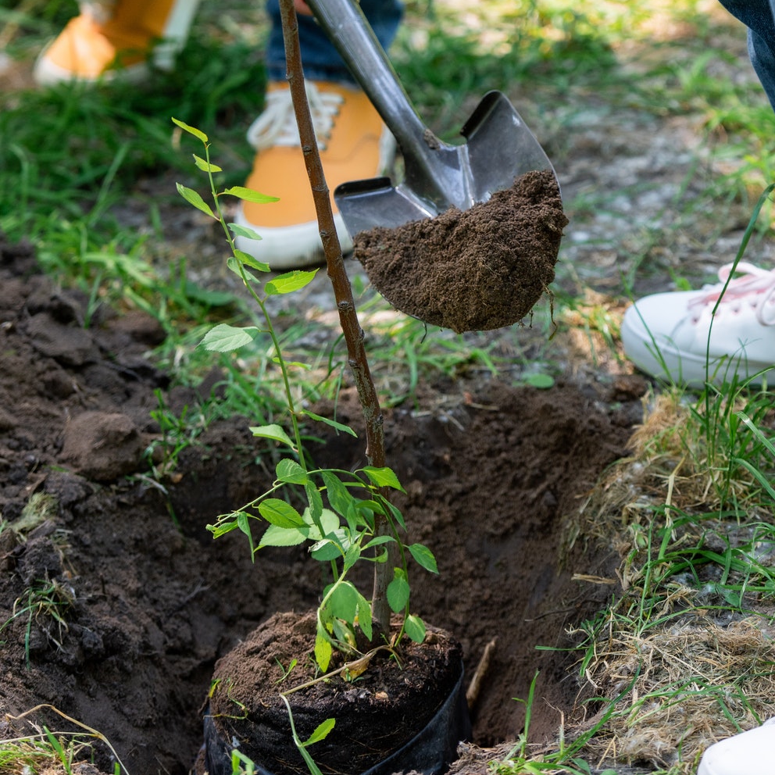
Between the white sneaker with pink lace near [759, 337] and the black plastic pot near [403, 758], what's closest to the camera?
black plastic pot
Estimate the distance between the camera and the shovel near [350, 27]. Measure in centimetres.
173
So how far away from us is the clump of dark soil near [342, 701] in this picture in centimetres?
155
